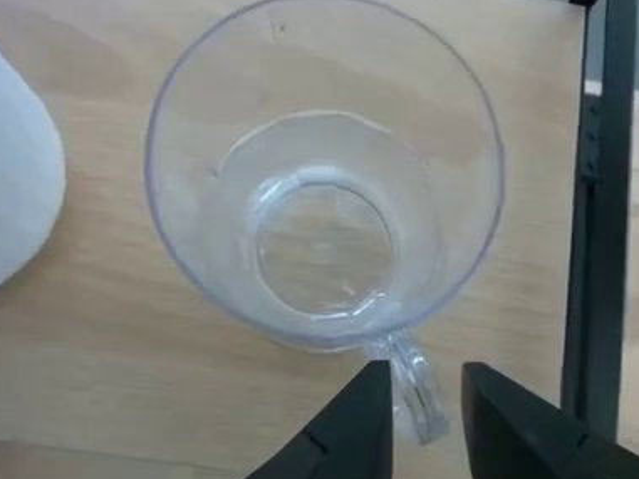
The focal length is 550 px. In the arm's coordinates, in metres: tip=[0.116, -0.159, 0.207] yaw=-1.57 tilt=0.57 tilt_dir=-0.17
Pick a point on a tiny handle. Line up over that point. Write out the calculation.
Tiny handle: at (421, 424)
Spot straight below the gripper: (396, 393)
Gap right in the image ≈ 0.009 m
Gap up in the image ≈ -0.010 m
Image right, in the arm's axes = (cos(yaw), sin(yaw)) = (cos(-1.57), sin(-1.57)) = (0.001, -1.000)
Image up, in the arm's axes = (-sin(yaw), cos(yaw)) = (1.000, 0.001)
Move = gap right × image right + gap up × image up = 0.009 × (0.001, -1.000) + (-0.010) × (1.000, 0.001) = (-0.010, -0.009) m
Goal = tip + move = (0.116, -0.159) + (-0.010, -0.009) = (0.106, -0.168) m
Distance to move = √((-0.010)² + (-0.009)²) = 0.013 m
Already lined up (within 0.02 m)? 0.013 < 0.02, so yes
